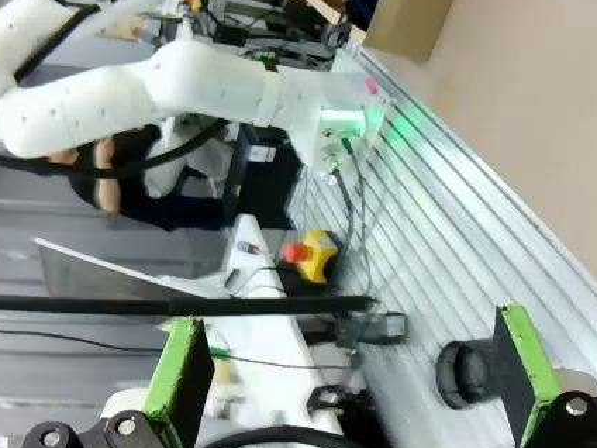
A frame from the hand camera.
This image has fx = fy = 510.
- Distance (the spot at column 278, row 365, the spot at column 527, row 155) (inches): 27
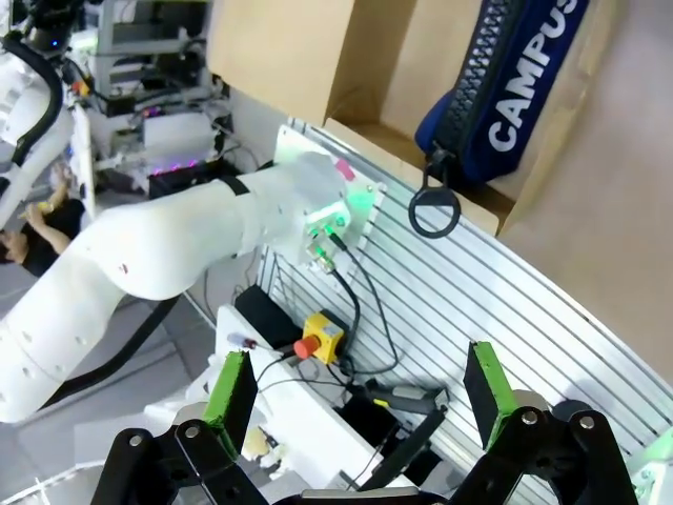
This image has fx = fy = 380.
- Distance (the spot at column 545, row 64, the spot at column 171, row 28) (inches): 87
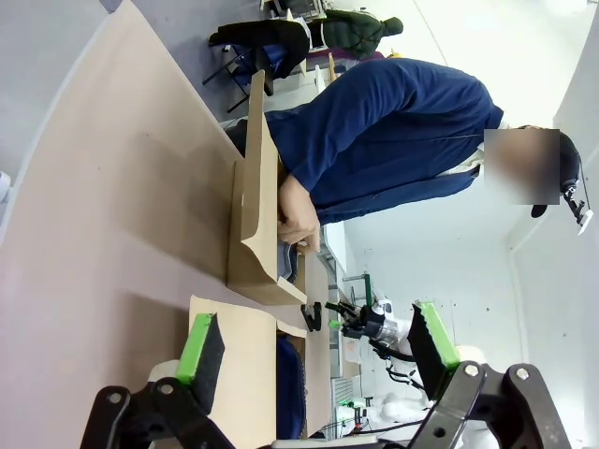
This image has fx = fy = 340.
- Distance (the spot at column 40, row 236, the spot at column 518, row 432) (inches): 13
